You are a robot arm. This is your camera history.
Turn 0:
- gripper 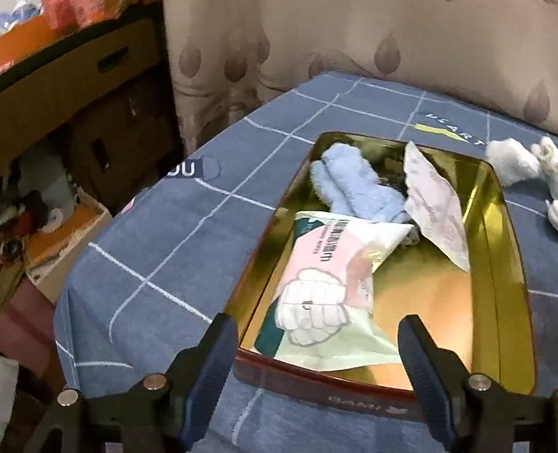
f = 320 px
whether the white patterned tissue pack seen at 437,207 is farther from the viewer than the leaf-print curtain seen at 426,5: no
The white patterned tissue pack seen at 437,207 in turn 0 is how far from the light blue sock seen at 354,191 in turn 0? 70 mm or so.
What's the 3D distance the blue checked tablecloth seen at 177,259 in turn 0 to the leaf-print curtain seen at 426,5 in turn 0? Estimated: 519 mm.
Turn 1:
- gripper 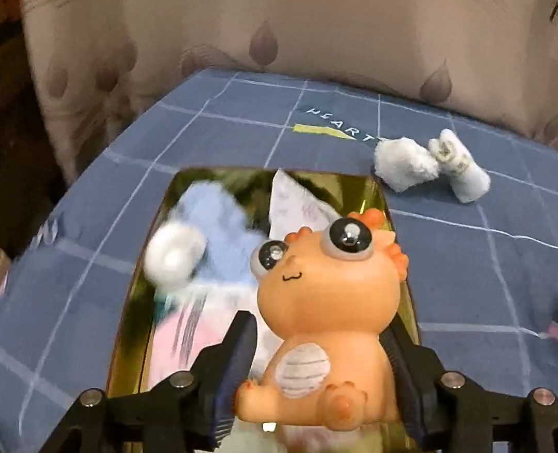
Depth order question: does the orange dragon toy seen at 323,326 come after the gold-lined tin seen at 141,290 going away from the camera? no
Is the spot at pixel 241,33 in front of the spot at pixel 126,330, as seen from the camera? no
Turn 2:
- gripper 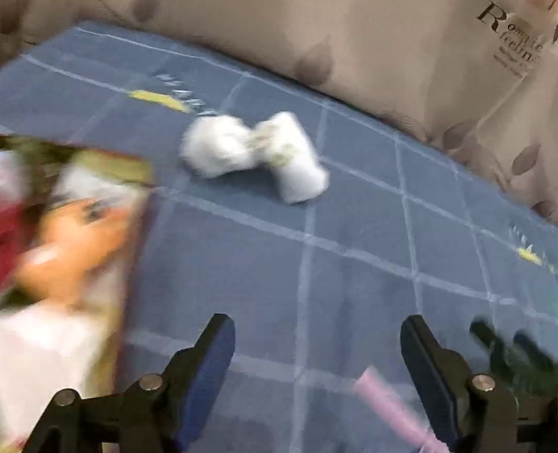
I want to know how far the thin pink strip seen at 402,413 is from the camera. Somewhere near 206 mm.
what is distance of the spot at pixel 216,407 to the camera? That's 173 mm.
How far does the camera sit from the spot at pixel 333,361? 219 mm.
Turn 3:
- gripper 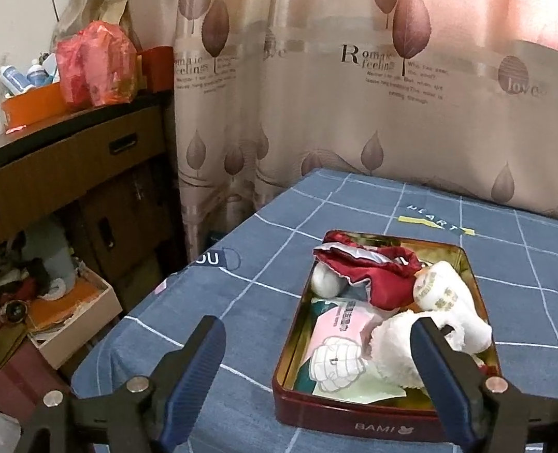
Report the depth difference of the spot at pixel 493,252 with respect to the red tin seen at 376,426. Looks like 225 mm.
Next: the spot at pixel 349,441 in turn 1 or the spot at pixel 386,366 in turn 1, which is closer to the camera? Looks like the spot at pixel 386,366 in turn 1.
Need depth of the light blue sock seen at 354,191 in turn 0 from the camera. Close to 253 mm.
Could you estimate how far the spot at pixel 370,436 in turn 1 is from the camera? Its depth is about 148 mm.
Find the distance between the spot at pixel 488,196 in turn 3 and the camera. About 543 mm.
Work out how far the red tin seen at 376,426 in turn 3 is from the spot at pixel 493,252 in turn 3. About 362 mm, straight-line.
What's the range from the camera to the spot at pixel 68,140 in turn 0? Estimated at 636 mm.
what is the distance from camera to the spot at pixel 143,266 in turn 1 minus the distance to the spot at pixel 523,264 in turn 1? Close to -60 mm.
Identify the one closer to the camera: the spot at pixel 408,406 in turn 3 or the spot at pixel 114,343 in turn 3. Closer: the spot at pixel 408,406 in turn 3
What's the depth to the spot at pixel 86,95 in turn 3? Roughly 657 mm from the viewpoint.
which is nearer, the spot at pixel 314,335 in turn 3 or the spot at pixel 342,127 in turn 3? The spot at pixel 314,335 in turn 3 is nearer the lens.
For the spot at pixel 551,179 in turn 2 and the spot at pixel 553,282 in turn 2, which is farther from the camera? The spot at pixel 551,179 in turn 2 is the more distant one.
